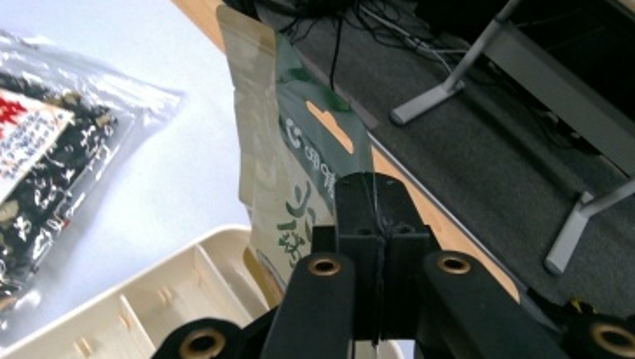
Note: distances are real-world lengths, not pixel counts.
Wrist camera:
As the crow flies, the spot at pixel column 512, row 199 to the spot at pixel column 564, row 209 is 0.9 feet.
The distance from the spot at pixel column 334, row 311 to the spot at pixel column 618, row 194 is 5.7 feet.
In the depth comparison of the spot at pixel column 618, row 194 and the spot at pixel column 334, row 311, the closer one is the spot at pixel column 334, row 311.
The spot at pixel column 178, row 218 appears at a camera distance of 1.0 feet.
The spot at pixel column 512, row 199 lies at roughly 4.8 feet from the camera.
